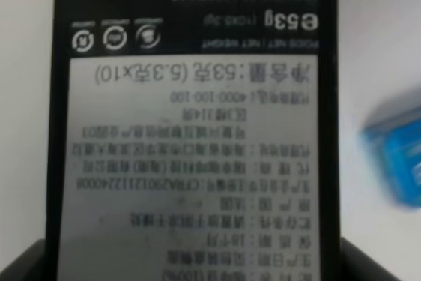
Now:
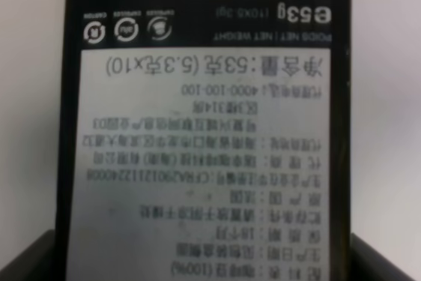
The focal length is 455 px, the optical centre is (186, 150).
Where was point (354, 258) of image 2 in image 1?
on the gripper
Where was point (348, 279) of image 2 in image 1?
on the gripper
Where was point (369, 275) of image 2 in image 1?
on the gripper
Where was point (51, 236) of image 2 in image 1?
on the gripper
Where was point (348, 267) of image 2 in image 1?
on the gripper
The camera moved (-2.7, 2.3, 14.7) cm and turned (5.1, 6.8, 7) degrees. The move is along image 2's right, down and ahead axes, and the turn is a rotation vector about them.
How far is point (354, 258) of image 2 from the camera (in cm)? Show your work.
In image 1: it moves with the camera, so can't triangulate
Depth by eye ≈ 10.3 cm
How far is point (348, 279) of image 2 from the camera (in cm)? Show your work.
In image 1: it moves with the camera, so can't triangulate
Depth by eye ≈ 9.9 cm
